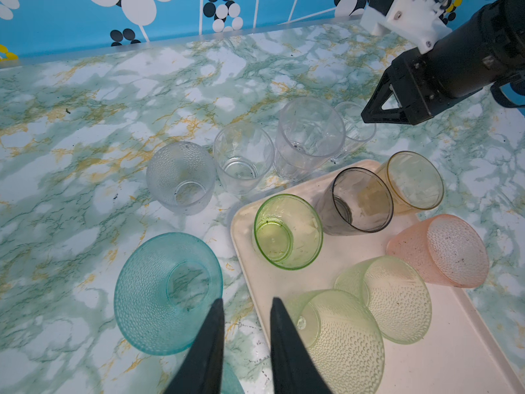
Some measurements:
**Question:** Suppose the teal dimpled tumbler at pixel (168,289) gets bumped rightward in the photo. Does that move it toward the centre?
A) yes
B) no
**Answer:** A

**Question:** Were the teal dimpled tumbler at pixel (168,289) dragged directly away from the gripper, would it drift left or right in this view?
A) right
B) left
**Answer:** B

